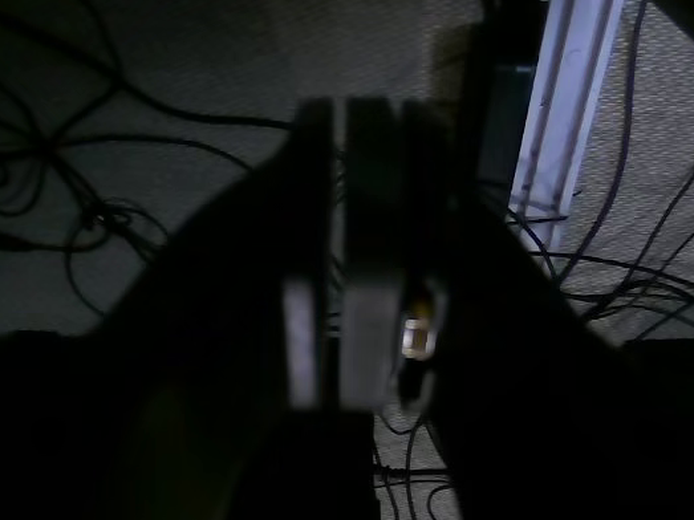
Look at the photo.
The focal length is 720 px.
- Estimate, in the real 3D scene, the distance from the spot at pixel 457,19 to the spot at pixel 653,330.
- The direct distance between the spot at pixel 457,19 and the spot at pixel 653,330 works out to 48.9cm.
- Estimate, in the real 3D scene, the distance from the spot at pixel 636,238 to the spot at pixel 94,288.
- The direct distance between the spot at pixel 636,238 and the spot at pixel 94,288 works out to 62.0cm.
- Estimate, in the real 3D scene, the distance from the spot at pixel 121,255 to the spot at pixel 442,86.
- The direct distance between the spot at pixel 121,255 and the spot at pixel 442,86 works out to 40.2cm.
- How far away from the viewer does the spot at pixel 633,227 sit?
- Looking through the camera, the spot at pixel 633,227 is about 79.9cm away.
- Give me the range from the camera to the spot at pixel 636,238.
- From the viewpoint of this photo, the spot at pixel 636,238 is 80.9cm away.
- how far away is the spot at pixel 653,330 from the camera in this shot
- Looking through the camera, the spot at pixel 653,330 is about 89.6cm away.
